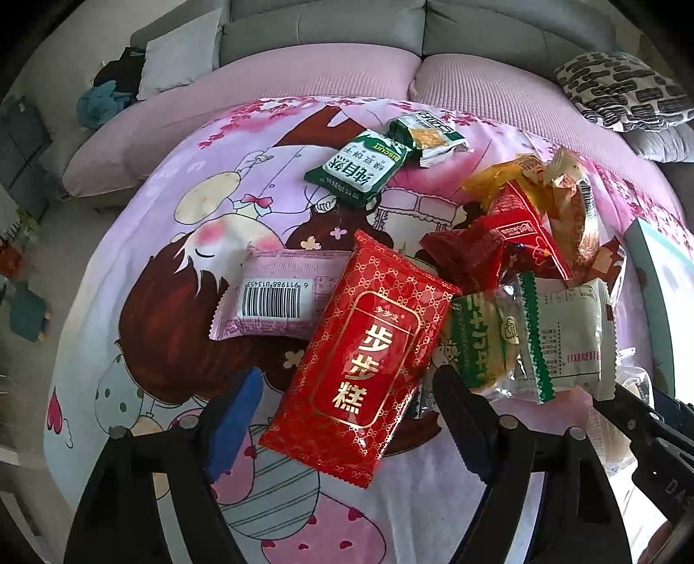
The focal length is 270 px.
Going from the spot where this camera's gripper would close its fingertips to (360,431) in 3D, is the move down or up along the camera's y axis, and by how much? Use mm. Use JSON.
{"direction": "down", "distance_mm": 27}

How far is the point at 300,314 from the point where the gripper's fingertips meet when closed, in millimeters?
35

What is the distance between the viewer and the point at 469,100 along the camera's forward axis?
12.07 inches

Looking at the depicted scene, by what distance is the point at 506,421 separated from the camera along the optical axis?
2.56 inches

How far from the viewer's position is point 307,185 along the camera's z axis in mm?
194

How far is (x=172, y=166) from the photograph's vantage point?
0.788 ft

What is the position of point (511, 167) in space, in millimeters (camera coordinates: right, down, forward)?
(118, -93, 146)

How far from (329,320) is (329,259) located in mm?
36

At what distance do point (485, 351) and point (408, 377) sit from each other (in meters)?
0.038

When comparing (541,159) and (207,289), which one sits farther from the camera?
(541,159)

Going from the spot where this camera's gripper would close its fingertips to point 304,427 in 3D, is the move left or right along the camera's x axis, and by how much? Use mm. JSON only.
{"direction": "left", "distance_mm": 19}

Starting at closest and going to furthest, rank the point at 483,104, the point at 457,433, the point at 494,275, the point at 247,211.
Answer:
the point at 457,433, the point at 494,275, the point at 247,211, the point at 483,104

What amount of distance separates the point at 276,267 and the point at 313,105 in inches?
10.78

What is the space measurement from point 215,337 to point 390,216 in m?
0.142

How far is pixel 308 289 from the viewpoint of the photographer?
0.131m

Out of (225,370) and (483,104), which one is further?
(483,104)

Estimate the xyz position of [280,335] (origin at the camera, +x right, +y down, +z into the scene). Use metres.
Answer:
(-0.039, 0.022, 0.153)

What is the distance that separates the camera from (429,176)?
202 millimetres

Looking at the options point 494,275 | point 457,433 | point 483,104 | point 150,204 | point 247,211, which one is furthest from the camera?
point 483,104

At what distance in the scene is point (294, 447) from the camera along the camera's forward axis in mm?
113

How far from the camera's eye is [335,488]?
0.369 ft

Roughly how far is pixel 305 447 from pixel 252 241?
0.452ft

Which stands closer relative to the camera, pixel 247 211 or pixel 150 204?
pixel 247 211

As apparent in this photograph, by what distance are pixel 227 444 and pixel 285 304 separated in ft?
0.247

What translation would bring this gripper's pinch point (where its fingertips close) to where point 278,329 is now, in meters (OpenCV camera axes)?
(-0.035, -0.019, 0.006)

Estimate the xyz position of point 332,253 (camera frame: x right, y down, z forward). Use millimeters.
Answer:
(-7, -25, 143)

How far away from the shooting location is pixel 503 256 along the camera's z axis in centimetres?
12.0
